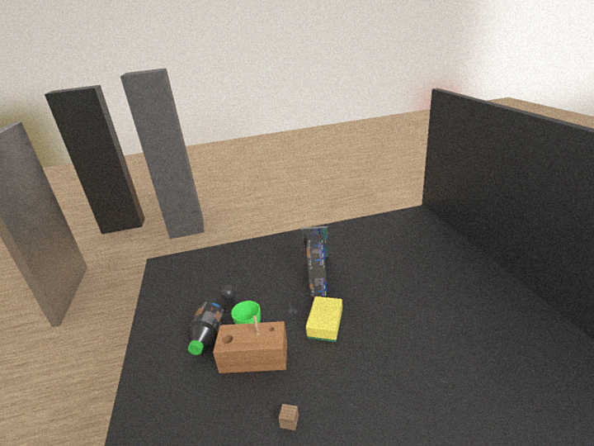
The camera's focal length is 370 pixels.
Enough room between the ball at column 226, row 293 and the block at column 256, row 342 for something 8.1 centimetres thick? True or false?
True
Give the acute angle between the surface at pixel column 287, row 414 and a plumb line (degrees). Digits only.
90
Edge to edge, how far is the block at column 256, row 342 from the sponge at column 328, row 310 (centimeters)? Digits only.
4.6
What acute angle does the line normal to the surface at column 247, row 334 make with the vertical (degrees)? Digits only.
0
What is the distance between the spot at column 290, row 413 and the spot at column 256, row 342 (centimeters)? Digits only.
15.6
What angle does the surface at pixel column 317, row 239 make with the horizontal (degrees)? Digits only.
0
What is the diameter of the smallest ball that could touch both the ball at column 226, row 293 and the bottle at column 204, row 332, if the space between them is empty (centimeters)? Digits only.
5.0
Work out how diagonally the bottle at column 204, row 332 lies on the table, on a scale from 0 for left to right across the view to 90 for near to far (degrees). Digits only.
84
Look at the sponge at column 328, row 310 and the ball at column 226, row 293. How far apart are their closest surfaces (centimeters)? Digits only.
21.8
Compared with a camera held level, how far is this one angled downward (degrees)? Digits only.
29
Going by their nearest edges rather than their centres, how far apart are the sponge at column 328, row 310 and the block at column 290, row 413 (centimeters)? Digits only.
18.3
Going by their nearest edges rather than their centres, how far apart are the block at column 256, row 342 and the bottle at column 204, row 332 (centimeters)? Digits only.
1.9
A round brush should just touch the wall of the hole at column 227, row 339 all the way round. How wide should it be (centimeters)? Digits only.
2.3
